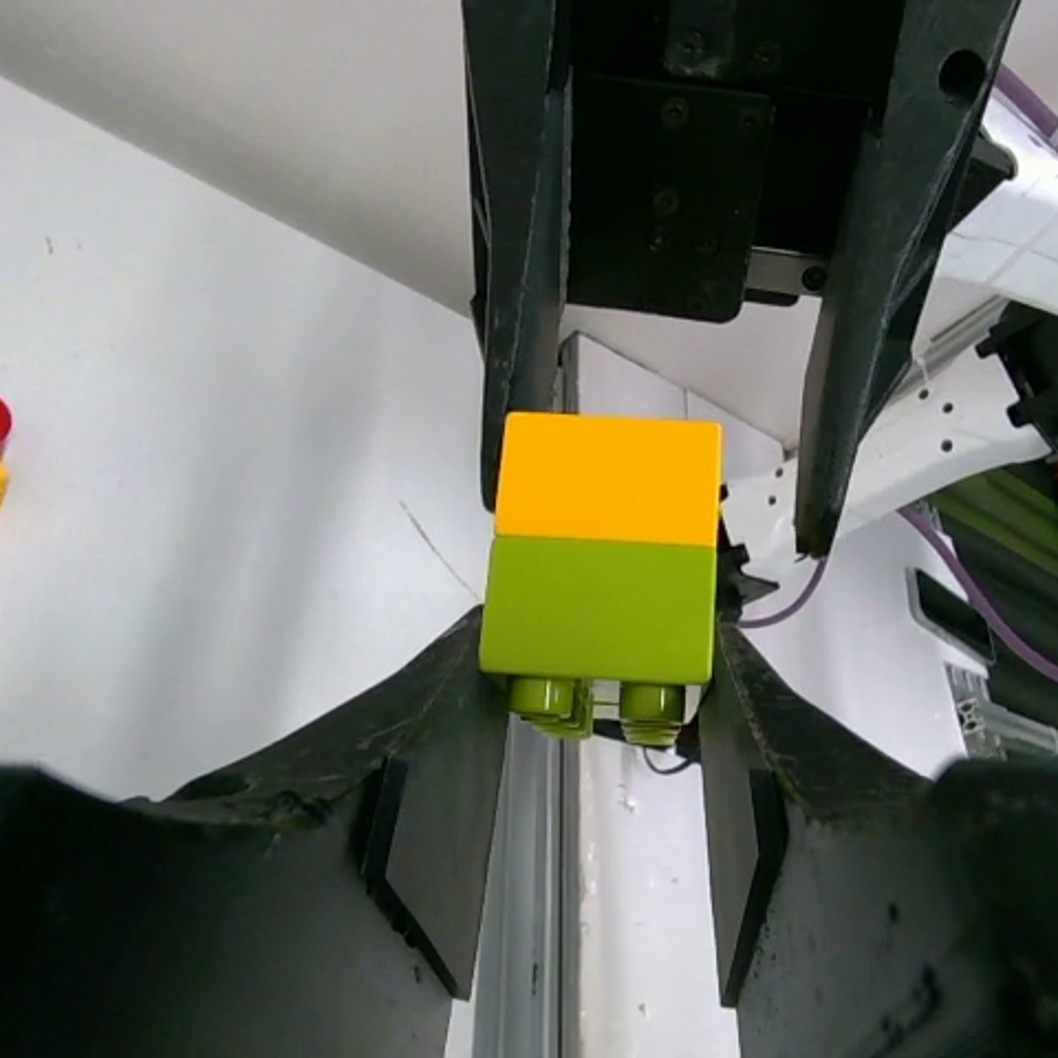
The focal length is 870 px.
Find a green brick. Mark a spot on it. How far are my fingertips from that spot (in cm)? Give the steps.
Where the fingertips would meet: pixel (601, 633), depth ≈ 14.9 cm
Green brick: pixel (576, 607), depth ≈ 12.0 cm
Ahead = object depth - fingertip depth = 12.0 - 14.9 = -2.9 cm
Right of the fingertips ≈ -0.2 cm
Down from the fingertips ≈ -0.7 cm
Straight-line distance = √(ahead² + right² + down²) = √((-2.9)² + (-0.2)² + (-0.7)²) = 3.0 cm
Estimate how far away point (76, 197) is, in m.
0.556
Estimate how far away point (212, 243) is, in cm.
60.9
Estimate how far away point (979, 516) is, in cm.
331.0
